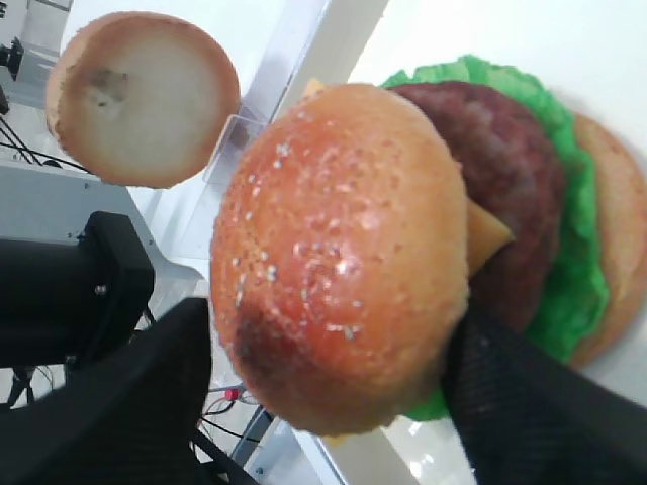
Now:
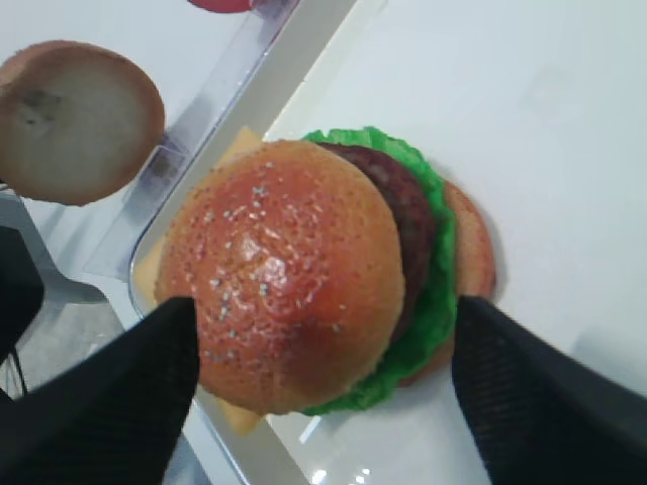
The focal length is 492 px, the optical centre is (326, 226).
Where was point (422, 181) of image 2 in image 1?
[542, 117]
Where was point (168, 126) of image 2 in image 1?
[244, 93]
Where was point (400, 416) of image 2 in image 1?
hidden
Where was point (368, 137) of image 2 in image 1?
[464, 69]
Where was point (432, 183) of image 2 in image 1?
[557, 119]
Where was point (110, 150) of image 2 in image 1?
[187, 126]
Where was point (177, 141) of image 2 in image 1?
[253, 109]
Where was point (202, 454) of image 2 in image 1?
[303, 446]
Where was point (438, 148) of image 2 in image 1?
[564, 71]
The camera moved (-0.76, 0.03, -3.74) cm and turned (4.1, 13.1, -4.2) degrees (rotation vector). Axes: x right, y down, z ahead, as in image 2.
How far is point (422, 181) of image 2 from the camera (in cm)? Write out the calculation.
Same point in image 1: (542, 117)
Lens distortion: small
Without the rotation = (542, 117) rotated by (-4.1, -13.1, 4.2) degrees = (422, 171)
Shift in y = 171 - 181 = -10 px
Pixels from centre = 171 - 226 = -55 px
Depth = (focal length * move down - pixels from centre * move ahead) / shift = (492 * 0.03 - (-55) * (-3.74)) / (-10) = (14.76 - 205.7) / (-10) = -190.94 / (-10) = 19.1 cm
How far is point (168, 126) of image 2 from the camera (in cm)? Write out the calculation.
Same point in image 1: (244, 93)
Lens distortion: small
Without the rotation = (244, 93) rotated by (-4.1, -13.1, 4.2) degrees = (134, 113)
Shift in x = 134 - 168 = -34 px
Pixels from centre = 134 - 326 = -192 px
Depth = (focal length * move right - pixels from centre * move ahead) / shift = (492 * (-0.76) - (-192) * (-3.74)) / (-34) = (-373.92 - 718.08) / (-34) = -1092 / (-34) = 32.1 cm
